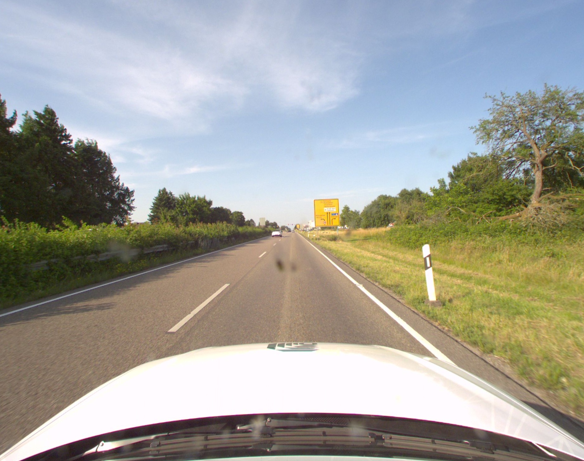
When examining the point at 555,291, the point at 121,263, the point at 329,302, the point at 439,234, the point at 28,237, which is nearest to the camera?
the point at 329,302

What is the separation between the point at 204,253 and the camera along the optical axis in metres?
20.2

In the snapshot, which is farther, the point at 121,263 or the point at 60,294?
the point at 121,263

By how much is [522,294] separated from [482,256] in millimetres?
6409

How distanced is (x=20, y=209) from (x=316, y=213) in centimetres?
2916

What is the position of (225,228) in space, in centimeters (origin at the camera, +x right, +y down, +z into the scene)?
(-681, -19, 3115)

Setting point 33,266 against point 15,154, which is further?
point 15,154

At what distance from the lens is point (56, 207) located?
30308 millimetres

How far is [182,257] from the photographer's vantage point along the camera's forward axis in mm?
16470

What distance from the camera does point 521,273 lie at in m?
8.88

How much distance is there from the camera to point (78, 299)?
696 centimetres

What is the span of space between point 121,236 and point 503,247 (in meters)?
16.7

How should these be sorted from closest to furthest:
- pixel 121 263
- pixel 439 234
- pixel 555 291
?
pixel 555 291
pixel 121 263
pixel 439 234

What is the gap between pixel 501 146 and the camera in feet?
78.0

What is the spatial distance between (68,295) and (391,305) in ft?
24.6

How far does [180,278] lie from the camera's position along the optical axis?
963cm

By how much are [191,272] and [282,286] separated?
442cm

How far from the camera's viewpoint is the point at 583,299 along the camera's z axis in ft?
21.6

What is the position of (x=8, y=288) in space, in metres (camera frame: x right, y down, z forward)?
(-6.47, 1.30, 6.91)

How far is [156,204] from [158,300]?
74.9 meters

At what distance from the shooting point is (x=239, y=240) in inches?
1336

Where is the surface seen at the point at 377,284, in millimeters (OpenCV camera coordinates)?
(2333, 1481, 8483)

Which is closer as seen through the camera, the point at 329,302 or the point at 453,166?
the point at 329,302
